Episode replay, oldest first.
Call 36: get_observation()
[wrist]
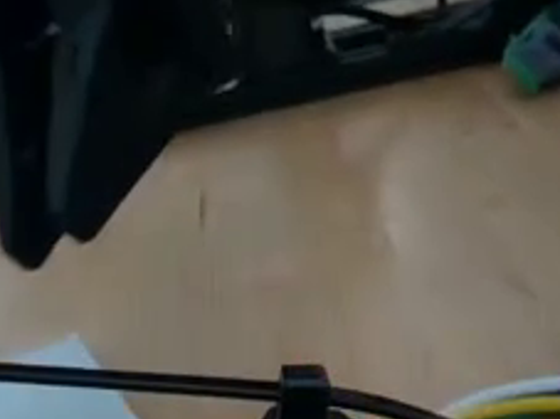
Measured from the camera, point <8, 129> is 199 mm away.
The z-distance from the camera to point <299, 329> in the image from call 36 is 313 mm.
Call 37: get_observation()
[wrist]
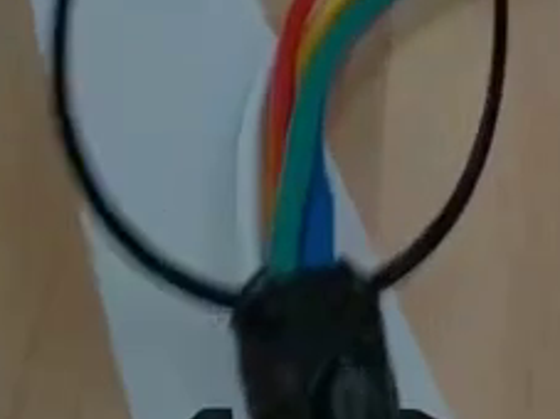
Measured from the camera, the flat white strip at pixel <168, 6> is 197 mm away.
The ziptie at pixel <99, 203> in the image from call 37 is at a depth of 160 mm.
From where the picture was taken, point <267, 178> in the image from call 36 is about 437 mm away.
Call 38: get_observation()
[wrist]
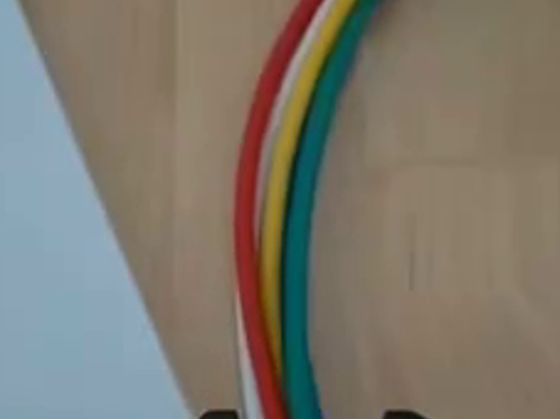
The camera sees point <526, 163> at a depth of 181 mm.
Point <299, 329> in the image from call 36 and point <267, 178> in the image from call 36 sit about 140 mm from each other.
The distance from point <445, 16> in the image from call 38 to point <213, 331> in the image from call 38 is 92 mm.
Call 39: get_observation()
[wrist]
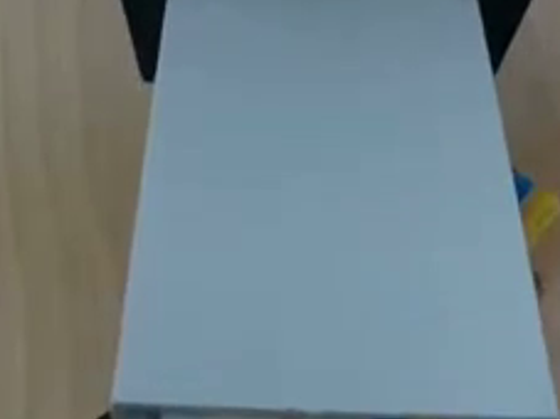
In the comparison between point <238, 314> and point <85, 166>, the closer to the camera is point <238, 314>.
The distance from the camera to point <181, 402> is 80 mm.
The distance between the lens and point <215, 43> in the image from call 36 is 219 mm.
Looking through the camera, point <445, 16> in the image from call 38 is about 196 mm away.
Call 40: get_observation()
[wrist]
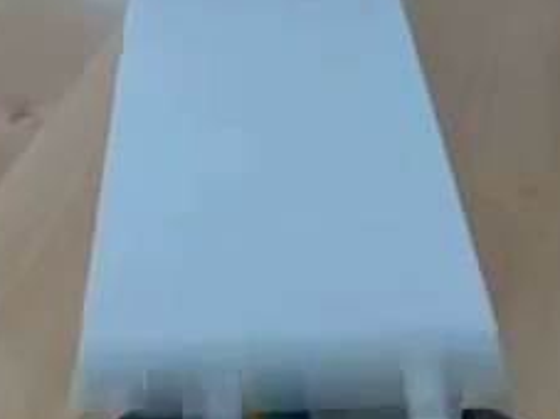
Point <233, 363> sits 91 mm from the camera.
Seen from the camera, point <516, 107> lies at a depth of 207 mm.
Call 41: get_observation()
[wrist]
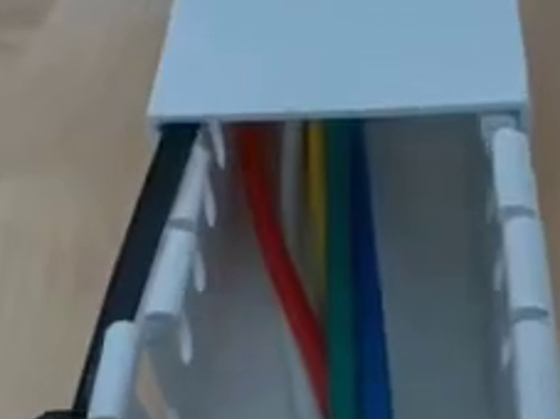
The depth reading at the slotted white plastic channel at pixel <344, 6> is 133 mm.
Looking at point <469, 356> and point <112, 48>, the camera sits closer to point <469, 356>.
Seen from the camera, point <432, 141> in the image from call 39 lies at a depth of 106 mm.
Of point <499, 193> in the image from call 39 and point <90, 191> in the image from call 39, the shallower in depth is point <499, 193> in the image from call 39.
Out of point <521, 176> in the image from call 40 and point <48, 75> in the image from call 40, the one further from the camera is point <48, 75> in the image from call 40.
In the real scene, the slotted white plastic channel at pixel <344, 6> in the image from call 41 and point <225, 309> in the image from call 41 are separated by 55 mm, point to point.
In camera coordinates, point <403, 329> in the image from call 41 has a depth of 136 mm.
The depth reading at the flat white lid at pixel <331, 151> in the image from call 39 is 103 mm.
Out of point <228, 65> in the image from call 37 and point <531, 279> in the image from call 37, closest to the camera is point <531, 279> in the image from call 37.
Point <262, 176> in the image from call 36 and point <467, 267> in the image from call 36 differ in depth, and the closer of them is point <467, 267> in the image from call 36.
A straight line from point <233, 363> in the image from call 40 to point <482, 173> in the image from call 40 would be 113 mm long.
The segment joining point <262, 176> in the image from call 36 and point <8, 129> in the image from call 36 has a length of 249 mm.
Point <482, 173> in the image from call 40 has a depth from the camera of 189 mm.
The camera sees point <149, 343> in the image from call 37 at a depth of 143 mm.
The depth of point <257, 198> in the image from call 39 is 98 mm.
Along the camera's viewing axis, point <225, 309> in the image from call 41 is 142 mm out.
